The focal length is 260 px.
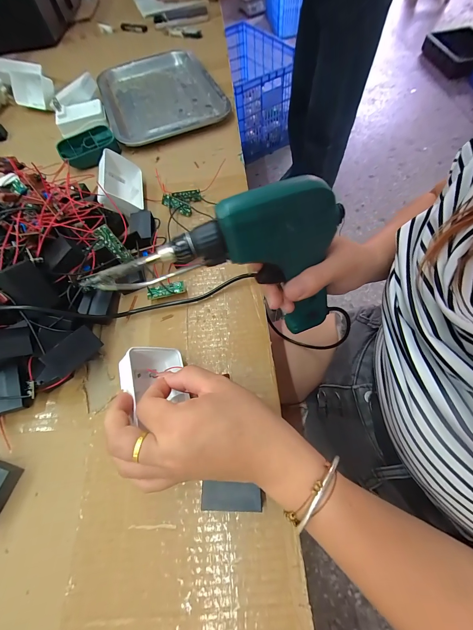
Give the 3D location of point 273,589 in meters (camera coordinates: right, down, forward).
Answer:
(0.027, 0.202, 0.191)

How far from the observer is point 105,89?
0.551m

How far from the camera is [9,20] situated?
663 millimetres

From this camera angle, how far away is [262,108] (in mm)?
1582

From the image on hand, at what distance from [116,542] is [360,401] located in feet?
0.976

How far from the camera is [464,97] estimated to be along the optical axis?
6.154 feet

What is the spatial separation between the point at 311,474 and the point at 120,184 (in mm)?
437

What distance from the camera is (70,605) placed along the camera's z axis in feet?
0.647

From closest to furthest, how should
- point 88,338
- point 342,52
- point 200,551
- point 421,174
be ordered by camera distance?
point 200,551 < point 88,338 < point 342,52 < point 421,174

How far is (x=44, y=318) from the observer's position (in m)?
0.258

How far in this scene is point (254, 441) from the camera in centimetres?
17.1

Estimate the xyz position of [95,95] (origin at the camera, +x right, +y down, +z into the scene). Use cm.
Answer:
(-26.9, -41.9, 49.7)

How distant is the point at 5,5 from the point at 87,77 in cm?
44.0

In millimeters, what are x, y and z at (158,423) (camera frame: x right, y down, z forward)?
(-52, 72, 172)

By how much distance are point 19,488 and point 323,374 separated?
379mm

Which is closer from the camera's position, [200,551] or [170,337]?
[200,551]

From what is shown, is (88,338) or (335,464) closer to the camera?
(335,464)

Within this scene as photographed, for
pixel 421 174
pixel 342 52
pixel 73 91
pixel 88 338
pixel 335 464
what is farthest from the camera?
pixel 421 174

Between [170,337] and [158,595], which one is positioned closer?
[158,595]

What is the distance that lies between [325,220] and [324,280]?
4.7cm

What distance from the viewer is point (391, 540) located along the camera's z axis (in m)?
0.163

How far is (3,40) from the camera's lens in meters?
0.721

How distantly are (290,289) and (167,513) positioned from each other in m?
0.214
